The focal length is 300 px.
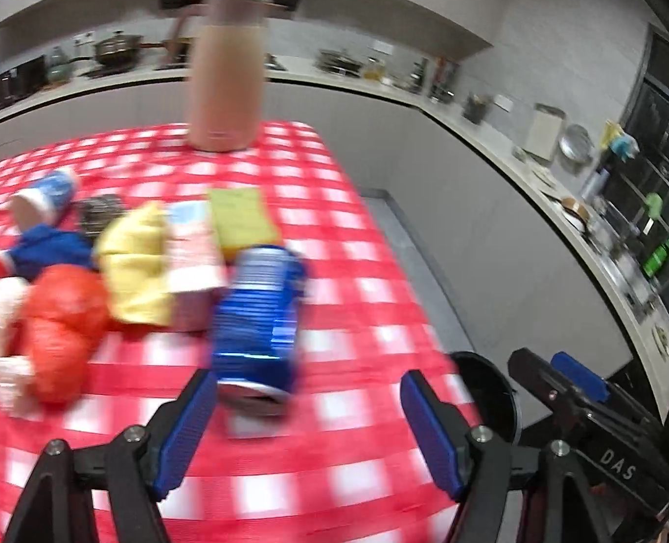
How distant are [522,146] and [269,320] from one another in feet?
6.788

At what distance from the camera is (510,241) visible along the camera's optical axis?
1.215 meters

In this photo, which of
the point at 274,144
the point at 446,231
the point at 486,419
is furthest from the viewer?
the point at 446,231

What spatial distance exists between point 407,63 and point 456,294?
181.3 centimetres

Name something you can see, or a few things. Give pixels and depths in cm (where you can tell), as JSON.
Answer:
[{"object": "blue-and-white paper cup", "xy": [47, 196]}, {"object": "crumpled yellow wrapper", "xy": [137, 265], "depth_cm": 20.4}, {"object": "beige jug", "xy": [226, 75], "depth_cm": 33.8}, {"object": "red-and-white checked cloth", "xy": [324, 255], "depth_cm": 31.6}, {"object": "yellow sponge", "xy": [241, 219], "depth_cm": 28.9}, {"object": "orange-red plastic bag", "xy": [59, 324], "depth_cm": 14.0}]

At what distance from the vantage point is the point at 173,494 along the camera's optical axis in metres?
0.129

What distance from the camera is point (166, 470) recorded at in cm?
5.8

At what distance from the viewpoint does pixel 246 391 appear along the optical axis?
0.154 metres

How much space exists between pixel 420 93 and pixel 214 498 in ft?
8.307

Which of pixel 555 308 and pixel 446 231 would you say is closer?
pixel 555 308

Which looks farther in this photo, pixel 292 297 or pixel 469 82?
pixel 469 82

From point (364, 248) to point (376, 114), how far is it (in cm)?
169.0

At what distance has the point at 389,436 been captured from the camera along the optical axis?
0.198m

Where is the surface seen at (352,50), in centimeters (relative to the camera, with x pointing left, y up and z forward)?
(-18.0, 164.1, 177.8)

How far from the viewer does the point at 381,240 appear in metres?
0.363

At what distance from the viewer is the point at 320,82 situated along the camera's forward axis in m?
1.482

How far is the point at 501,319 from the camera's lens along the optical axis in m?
1.280

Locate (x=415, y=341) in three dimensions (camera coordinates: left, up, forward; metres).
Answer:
(-0.077, -0.064, 0.268)
